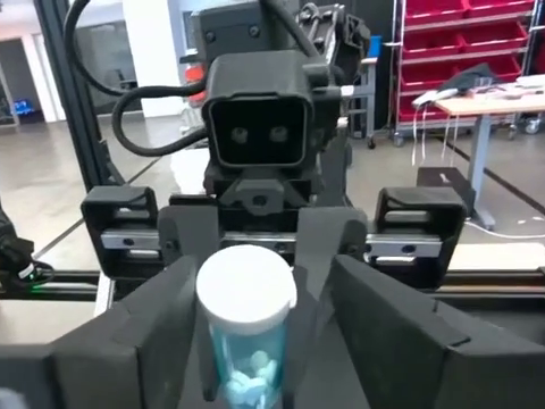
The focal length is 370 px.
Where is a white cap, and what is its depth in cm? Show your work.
Pixel: (244, 282)
Endpoints: (246, 245), (246, 334)
Apparent size = 334 - 245 = 89 px
Actual size ~ 2.6 cm
Depth = focal length * actual size / apparent size = 370 * 2.6 / 89 = 10.8 cm
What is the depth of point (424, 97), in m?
2.539
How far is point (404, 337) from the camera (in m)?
0.069
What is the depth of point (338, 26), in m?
0.426
